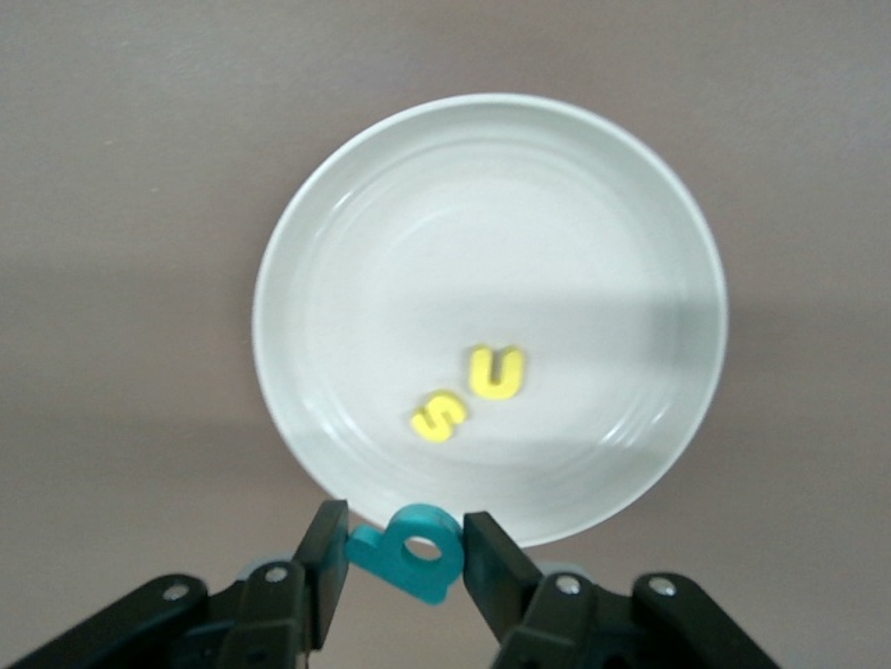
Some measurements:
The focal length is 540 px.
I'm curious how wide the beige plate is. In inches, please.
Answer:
7.7 inches
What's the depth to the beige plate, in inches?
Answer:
9.1 inches
